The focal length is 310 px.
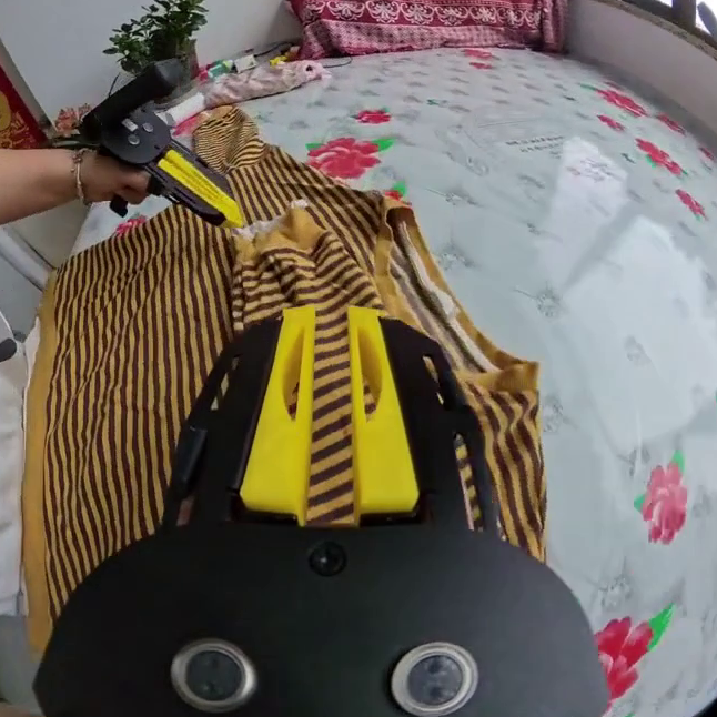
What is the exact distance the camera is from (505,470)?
0.674 ft

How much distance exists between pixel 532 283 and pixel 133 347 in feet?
1.352

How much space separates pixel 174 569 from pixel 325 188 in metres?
0.386

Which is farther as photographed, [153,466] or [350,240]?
[350,240]

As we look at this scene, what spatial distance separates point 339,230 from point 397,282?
0.093 meters

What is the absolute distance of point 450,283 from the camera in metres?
0.285

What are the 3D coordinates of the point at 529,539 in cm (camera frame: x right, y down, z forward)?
(12.1, 12.7, 18.1)

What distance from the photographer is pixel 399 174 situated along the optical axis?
14.41 inches

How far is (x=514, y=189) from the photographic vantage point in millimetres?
344

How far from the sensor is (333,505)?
19.2 cm

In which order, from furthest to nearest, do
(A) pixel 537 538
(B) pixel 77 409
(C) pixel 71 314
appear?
(C) pixel 71 314 > (B) pixel 77 409 > (A) pixel 537 538

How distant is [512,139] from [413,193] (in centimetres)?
25.4

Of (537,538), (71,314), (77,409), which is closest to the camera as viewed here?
(537,538)

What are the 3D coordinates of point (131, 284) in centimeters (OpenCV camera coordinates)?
(-27.3, -8.4, 30.2)

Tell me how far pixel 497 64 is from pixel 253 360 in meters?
1.089

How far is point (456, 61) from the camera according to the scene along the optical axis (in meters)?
0.621

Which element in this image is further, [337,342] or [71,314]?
[71,314]

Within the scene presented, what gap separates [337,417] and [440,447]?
0.141 meters

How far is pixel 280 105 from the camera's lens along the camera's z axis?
20.39 inches

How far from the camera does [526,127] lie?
0.424 m

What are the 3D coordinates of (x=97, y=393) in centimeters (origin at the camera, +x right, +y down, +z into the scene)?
(-26.0, 4.4, 24.2)

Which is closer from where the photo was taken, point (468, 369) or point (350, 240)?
point (468, 369)

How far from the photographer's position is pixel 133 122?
180 mm
